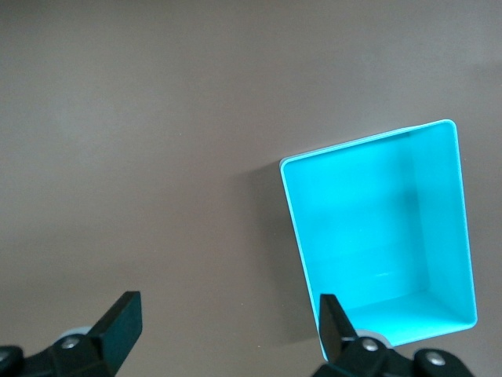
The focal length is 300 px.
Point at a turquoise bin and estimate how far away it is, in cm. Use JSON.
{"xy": [377, 207], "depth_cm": 52.5}
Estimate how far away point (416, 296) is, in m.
0.549
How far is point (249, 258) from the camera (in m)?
0.533
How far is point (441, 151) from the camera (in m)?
0.438
